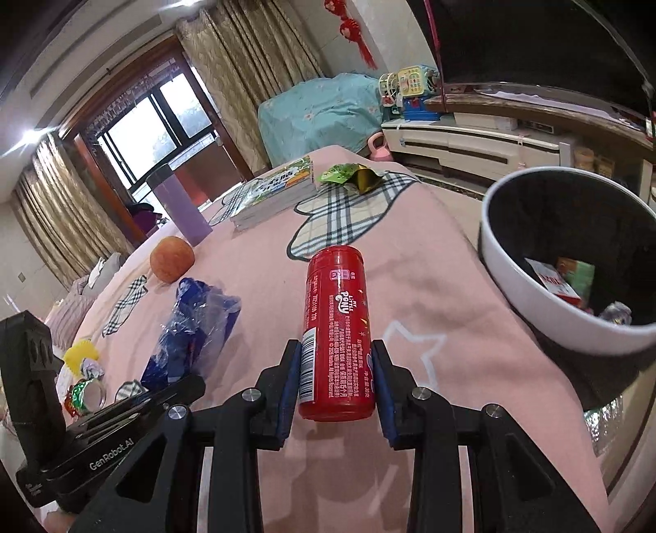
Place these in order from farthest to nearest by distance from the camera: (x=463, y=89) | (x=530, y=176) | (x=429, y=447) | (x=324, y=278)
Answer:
1. (x=463, y=89)
2. (x=530, y=176)
3. (x=324, y=278)
4. (x=429, y=447)

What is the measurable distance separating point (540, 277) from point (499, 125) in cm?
97.5

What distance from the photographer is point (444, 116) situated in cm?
104.8

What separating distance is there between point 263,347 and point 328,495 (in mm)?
134

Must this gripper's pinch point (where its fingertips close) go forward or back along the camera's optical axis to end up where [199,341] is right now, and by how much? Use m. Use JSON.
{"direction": "forward", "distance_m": 0.023}

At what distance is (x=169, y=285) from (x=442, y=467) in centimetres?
49.9

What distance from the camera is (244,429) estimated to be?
0.060 metres

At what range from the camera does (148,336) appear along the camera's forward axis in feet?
1.020

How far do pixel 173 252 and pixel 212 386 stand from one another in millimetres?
314

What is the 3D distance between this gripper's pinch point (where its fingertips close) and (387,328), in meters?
0.053

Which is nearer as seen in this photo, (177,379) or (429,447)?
(429,447)

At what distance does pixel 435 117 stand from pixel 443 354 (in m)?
1.413

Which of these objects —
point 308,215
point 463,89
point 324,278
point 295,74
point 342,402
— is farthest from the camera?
point 295,74

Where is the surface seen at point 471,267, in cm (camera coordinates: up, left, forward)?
(1.0, -9.8, 15.9)

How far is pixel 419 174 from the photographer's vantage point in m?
1.372

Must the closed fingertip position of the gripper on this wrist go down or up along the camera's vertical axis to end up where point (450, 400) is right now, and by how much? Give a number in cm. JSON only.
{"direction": "down", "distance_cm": 2.7}

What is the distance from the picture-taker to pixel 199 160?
302.4cm

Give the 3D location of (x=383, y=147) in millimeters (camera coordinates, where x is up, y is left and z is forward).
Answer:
(922, -346, 1533)

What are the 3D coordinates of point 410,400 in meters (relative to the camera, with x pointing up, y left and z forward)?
(-0.038, -0.025, 0.072)

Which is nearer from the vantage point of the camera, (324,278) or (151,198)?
(324,278)

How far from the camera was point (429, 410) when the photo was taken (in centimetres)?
6.7

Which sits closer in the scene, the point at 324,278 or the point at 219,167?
the point at 324,278

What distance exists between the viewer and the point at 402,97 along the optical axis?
119.3 cm

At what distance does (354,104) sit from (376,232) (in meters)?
1.581

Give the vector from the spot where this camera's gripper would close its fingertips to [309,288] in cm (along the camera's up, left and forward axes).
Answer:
(3.3, 1.3, 0.1)

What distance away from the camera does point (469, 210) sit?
0.978 metres

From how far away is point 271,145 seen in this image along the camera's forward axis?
193.6 centimetres
